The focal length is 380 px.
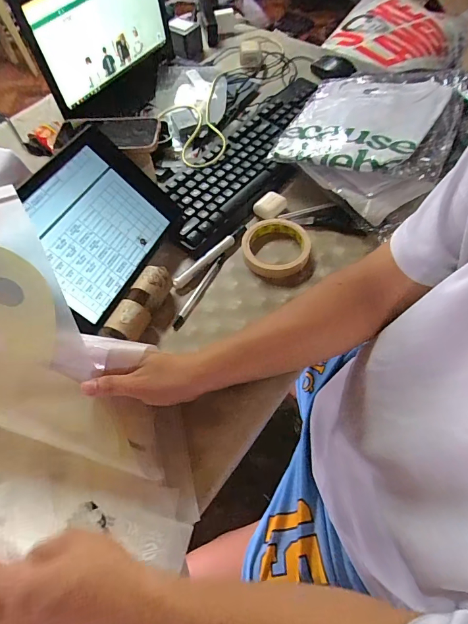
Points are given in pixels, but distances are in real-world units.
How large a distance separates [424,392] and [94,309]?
357mm

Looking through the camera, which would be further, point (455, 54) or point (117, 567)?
point (455, 54)

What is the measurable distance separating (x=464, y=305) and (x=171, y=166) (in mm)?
514

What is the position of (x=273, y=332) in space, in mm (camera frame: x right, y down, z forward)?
(43, 21, 405)

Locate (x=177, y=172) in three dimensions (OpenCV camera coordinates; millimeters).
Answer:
(-94, -233, 622)

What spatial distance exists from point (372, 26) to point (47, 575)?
134.3 centimetres

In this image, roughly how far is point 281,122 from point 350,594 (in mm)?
673

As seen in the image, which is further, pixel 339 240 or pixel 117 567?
pixel 339 240

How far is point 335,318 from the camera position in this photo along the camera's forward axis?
407 mm

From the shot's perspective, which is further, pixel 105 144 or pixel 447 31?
pixel 447 31

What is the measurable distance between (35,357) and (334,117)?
54.9 centimetres

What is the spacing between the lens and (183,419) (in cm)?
40.3

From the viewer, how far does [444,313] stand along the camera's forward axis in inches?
11.45

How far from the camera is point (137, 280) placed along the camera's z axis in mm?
480

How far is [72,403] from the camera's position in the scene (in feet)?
1.192

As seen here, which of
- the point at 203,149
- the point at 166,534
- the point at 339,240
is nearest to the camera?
the point at 166,534

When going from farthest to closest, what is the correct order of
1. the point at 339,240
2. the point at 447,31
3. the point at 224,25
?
the point at 447,31, the point at 224,25, the point at 339,240

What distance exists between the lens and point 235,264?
0.539 meters

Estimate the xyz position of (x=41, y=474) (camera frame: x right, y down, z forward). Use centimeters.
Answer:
(-19.7, 16.6, 38.2)

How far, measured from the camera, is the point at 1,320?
0.361 meters

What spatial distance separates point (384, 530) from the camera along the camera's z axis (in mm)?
419

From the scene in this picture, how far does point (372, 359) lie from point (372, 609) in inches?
8.45

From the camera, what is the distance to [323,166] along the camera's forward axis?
0.555 meters
